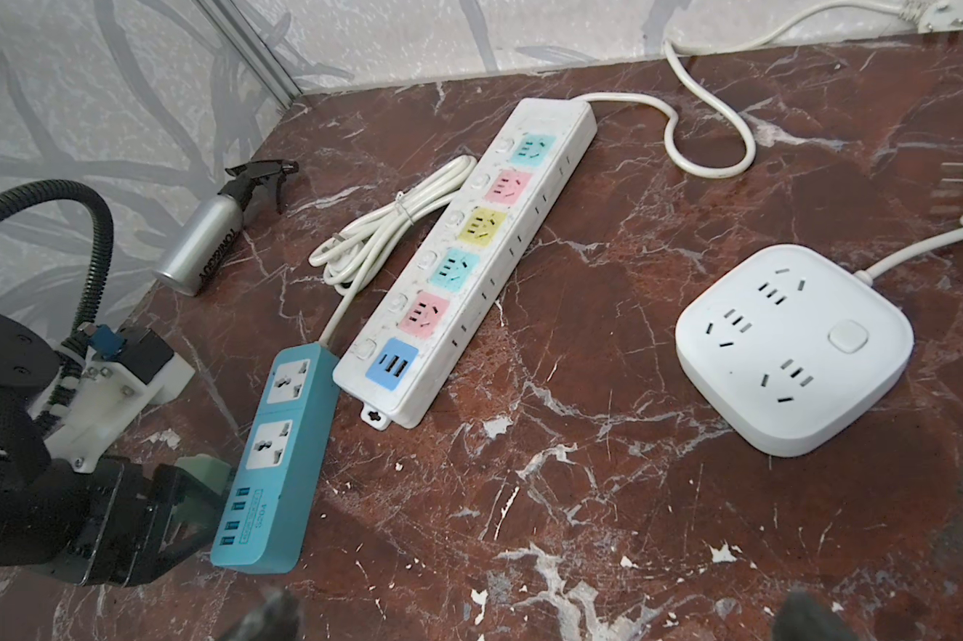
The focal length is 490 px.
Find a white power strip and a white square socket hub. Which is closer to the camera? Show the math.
White power strip: at (402, 355), depth ~ 36.6 cm
White square socket hub: at (794, 345), depth ~ 26.5 cm
Comparison: 26.5 < 36.6
Closer to the camera: white square socket hub
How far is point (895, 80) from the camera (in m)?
0.365
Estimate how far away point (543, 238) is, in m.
0.416
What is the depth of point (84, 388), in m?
0.306
